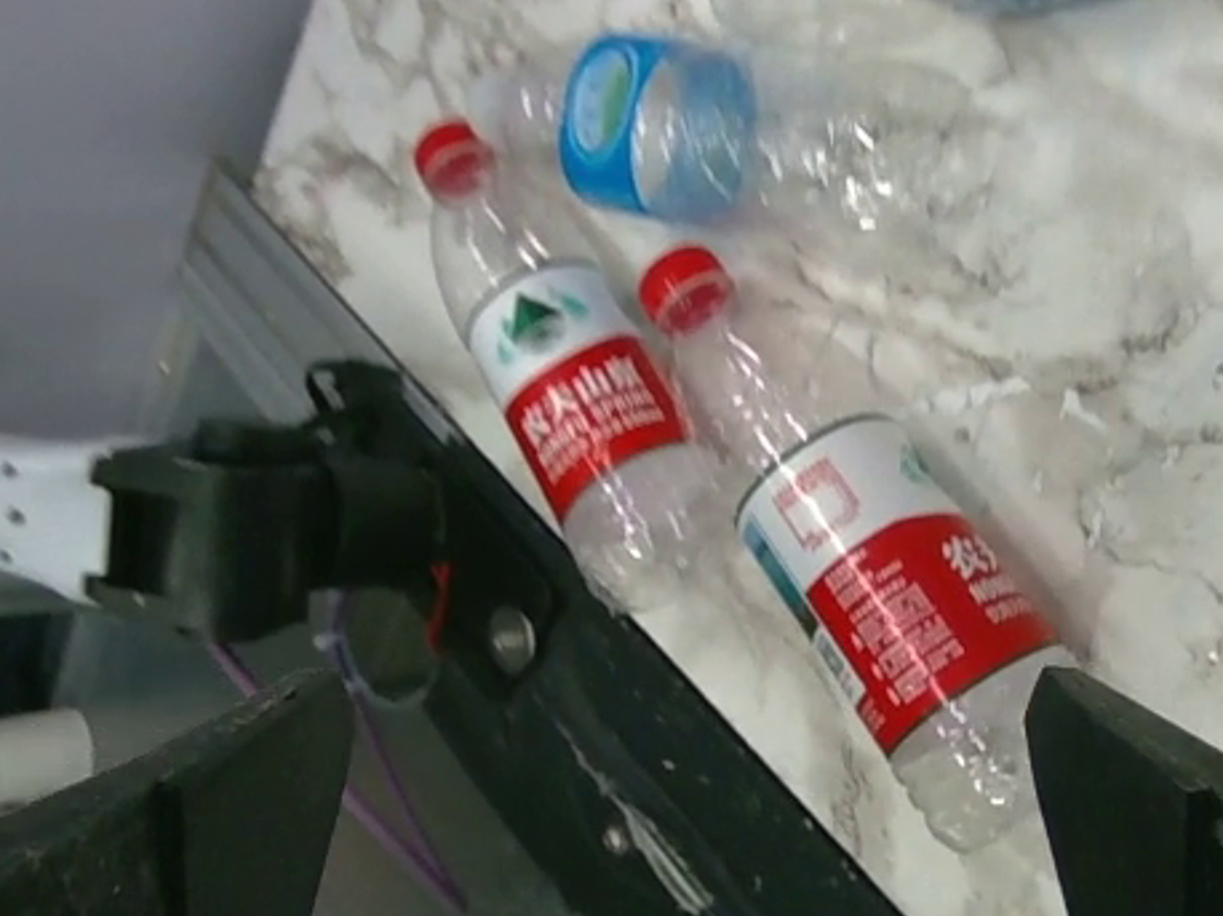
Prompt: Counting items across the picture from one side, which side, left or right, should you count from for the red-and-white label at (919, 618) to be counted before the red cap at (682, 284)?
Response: right

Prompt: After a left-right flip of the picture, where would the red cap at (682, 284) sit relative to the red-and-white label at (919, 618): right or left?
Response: right

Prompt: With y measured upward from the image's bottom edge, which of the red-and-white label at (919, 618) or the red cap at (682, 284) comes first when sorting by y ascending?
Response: the red-and-white label

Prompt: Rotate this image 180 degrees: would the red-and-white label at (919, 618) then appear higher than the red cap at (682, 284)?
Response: yes

